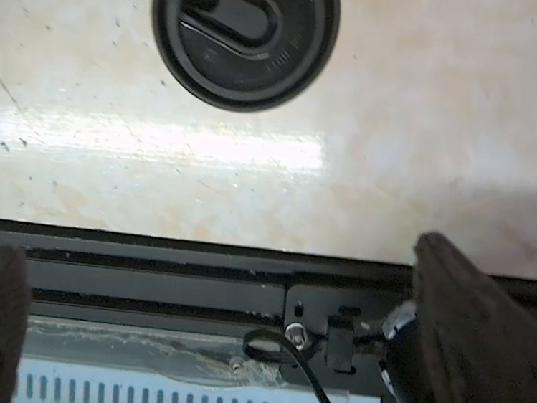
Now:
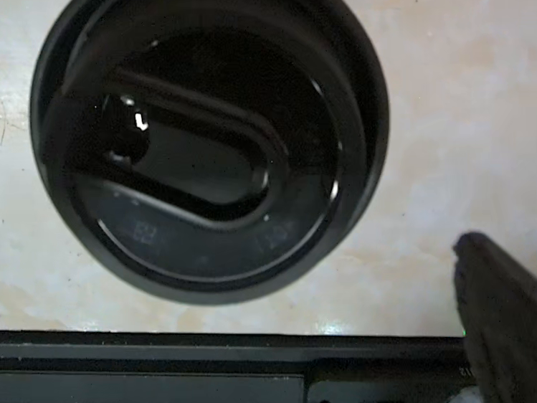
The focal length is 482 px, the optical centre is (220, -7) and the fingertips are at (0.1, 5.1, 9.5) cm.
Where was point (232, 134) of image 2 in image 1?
[260, 2]
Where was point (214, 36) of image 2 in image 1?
out of view
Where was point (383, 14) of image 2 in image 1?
[354, 5]
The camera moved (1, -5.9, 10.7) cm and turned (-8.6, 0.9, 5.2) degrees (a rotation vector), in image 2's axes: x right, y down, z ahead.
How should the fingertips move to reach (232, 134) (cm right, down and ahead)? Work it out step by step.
Same point in image 1: (260, 2)
Lens distortion: small
Corrected for the turn = (260, 2) rotated by (8.6, -0.9, -5.2) degrees = (250, -74)
Shift in y = -74 - 134 = -208 px
Pixels from centre = -74 - (-7) = -67 px
Depth = (focal length × move down - pixels from centre × move ahead) / shift = (482 × (-5.9) - (-67) × 10.7) / (-208) = (-2843.8 - (-716.9)) / (-208) = -2126.9 / (-208) = 10.2 cm
Right of the camera ≈ 0.3 cm
Down from the camera ≈ 2.8 cm
From the fingertips = (right, down, depth) - fingertips = (0.3, 2.8, 10.2) - (0.1, 5.1, 9.5) = (0.2, -2.3, 0.7) cm
Would closing now pinch that exact spot? no
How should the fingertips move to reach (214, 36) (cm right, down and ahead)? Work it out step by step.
Same point in image 1: out of view, so can't triangulate
Depth by eye ≈ 10.3 cm
Right of the camera = (x - centre x) × depth / focal length = (214 - 220) × 10.3 / 482 = -0.1 cm
Down from the camera = (y - centre y) × depth / focal length = (36 - (-7)) × 10.3 / 482 = 0.9 cm
From the fingertips = (right, down, depth) - fingertips = (-0.1, 0.9, 10.3) - (0.1, 5.1, 9.5) = (-0.2, -4.2, 0.8) cm
Would closing now pinch that exact spot? no
